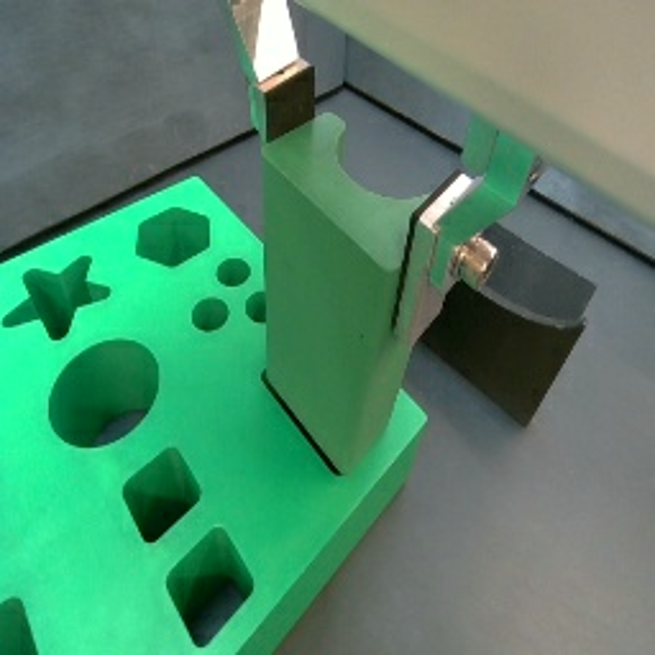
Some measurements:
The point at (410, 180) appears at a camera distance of 432 millimetres.
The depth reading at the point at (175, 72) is 404 millimetres.
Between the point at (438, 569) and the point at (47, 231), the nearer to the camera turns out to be the point at (438, 569).
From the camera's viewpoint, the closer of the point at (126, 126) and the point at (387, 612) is the point at (387, 612).
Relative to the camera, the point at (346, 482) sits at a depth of 184 millimetres.
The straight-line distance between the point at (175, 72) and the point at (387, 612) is 407 millimetres.
